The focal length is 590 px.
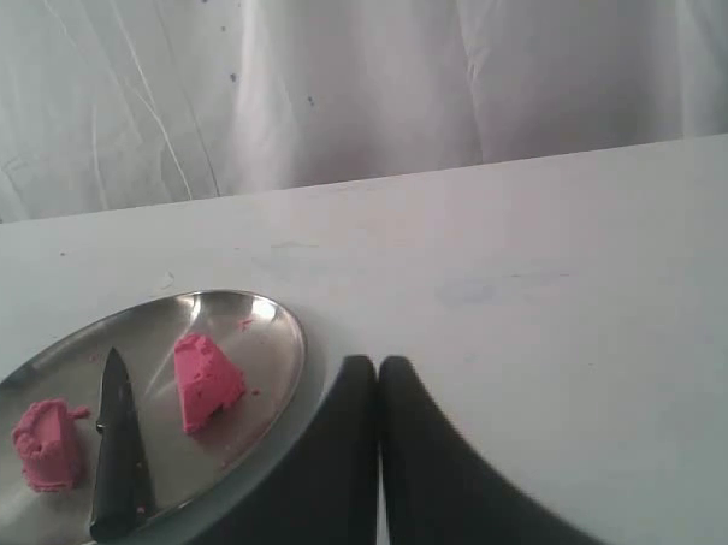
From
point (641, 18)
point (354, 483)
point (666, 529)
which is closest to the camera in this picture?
point (354, 483)

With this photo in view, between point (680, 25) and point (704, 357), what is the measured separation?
0.433 metres

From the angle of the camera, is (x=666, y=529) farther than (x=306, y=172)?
No

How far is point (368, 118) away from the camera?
75.0 centimetres

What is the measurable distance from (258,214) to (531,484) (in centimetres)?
67.2

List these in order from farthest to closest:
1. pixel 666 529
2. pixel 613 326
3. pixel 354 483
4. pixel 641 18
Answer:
pixel 641 18 > pixel 613 326 > pixel 666 529 > pixel 354 483

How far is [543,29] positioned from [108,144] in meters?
0.606

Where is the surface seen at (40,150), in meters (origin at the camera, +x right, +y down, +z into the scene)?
(-0.477, -0.180, 0.876)

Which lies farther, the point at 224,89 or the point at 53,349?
the point at 224,89

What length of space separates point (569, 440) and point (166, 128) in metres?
0.684

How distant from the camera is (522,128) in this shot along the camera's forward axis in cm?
71.8

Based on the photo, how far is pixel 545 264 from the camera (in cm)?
48.5

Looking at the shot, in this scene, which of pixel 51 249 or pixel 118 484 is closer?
pixel 118 484

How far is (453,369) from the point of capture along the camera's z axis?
1.310 feet

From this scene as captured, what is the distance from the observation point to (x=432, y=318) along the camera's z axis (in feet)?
1.489

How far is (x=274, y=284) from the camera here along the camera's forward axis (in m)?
0.552

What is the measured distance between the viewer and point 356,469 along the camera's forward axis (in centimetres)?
7.3

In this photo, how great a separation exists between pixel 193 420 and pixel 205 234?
0.345 meters

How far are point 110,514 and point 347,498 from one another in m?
0.290

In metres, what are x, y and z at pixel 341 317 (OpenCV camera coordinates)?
(-0.018, 0.036, 0.481)

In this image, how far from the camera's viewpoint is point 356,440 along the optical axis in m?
0.080

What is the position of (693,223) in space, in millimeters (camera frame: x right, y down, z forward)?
(273, -41, 494)

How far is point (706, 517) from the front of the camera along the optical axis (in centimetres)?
27.8
